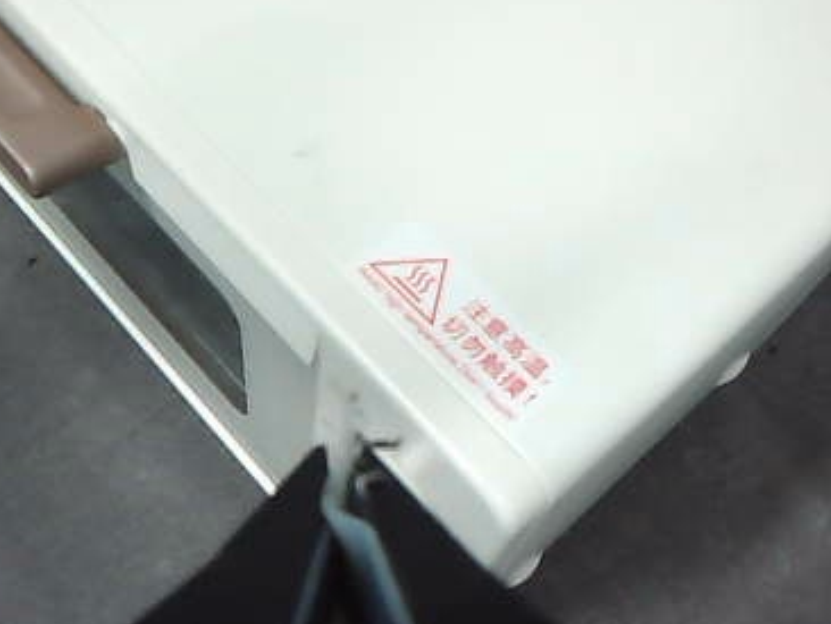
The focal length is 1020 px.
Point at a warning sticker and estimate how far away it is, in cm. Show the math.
Location: (466, 323)
Edge pixels: (393, 252), (541, 400)
Size in the image = sqrt((541 - 393)^2 + (400 - 252)^2) = 209 px
Real size: about 4.8 cm
Depth = focal length * real size / size in the image = 1020 * 4.8 / 209 = 23.4 cm
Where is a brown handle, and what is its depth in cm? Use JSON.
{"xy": [51, 139], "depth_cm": 26.4}
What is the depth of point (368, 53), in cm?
26.8
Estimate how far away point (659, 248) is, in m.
0.244
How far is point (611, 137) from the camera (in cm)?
25.9
